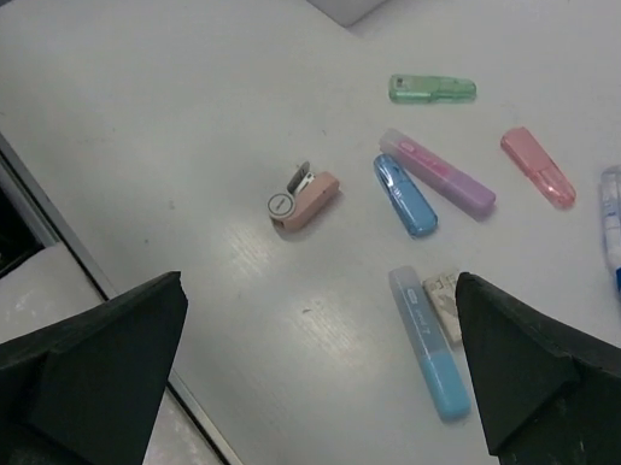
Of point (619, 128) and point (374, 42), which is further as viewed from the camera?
point (374, 42)

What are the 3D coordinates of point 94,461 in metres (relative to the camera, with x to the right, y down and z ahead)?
(-0.044, 0.047, 0.099)

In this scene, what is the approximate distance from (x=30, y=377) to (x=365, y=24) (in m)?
0.516

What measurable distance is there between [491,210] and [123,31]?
1.491 ft

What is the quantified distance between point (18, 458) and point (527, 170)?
422 mm

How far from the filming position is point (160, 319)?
133mm

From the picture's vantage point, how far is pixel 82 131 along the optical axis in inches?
19.54

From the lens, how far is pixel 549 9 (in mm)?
497

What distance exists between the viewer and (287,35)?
0.521 metres

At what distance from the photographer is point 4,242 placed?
44.0 cm

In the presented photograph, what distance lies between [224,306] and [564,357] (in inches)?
13.45

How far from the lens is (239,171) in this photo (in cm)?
45.3

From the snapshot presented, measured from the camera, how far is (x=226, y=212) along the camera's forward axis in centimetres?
43.7

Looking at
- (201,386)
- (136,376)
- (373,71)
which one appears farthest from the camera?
(373,71)

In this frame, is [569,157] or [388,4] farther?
[388,4]

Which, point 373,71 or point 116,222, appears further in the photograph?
point 373,71

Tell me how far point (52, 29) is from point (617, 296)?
655 millimetres

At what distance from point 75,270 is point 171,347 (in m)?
0.324

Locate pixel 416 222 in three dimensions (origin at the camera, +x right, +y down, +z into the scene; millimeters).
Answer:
(90, -9, 396)

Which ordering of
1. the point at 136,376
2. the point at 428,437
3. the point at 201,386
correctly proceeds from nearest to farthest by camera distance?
1. the point at 136,376
2. the point at 428,437
3. the point at 201,386

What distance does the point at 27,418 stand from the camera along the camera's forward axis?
0.258 feet

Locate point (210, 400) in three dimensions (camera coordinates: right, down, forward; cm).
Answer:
(-7.6, 12.9, 36.9)

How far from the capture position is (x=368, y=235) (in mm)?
410
